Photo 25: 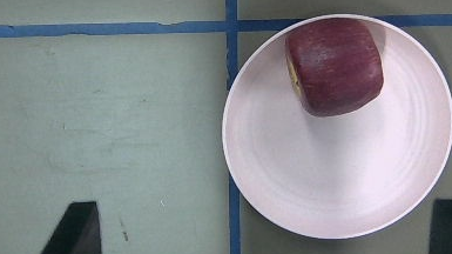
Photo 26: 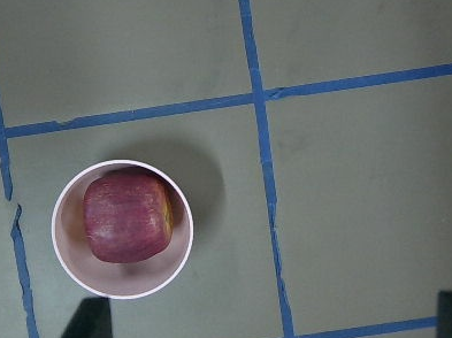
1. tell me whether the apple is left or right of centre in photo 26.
Left.
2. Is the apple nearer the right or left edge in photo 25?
Right.
